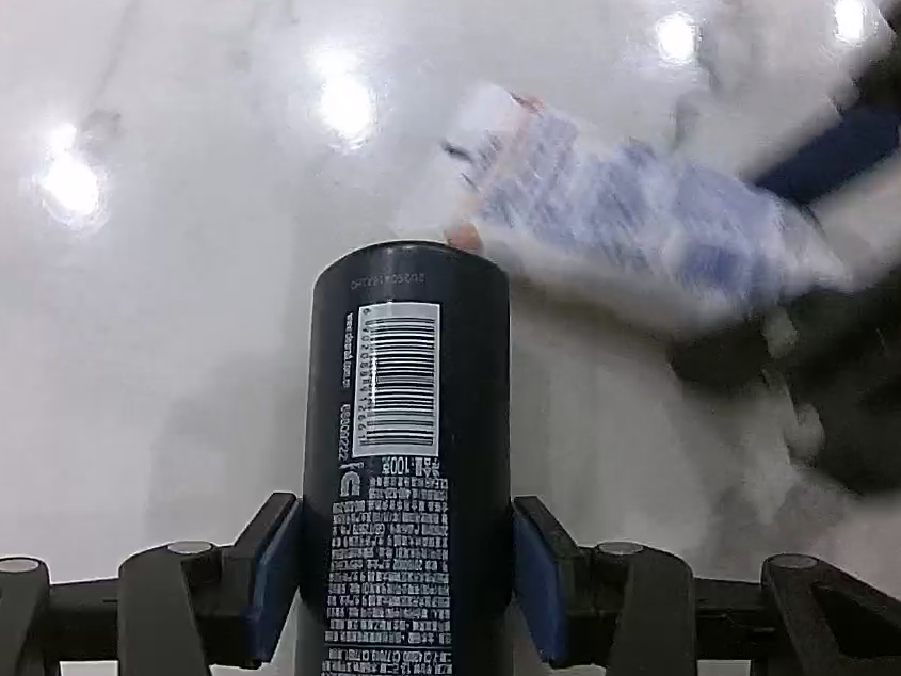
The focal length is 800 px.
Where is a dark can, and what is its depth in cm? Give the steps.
Location: (407, 469)
Edge pixels: (302, 490), (509, 490)
Span in the image = 509 - 302 = 207 px
Real span: about 3.7 cm
Distance from the camera = focal length * real span / span in the image = 800 * 3.7 / 207 = 14.3 cm
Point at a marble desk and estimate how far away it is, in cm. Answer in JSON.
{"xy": [3, 66], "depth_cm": 24.5}
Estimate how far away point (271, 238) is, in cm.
21.9
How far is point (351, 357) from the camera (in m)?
0.145
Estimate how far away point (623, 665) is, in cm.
7.5
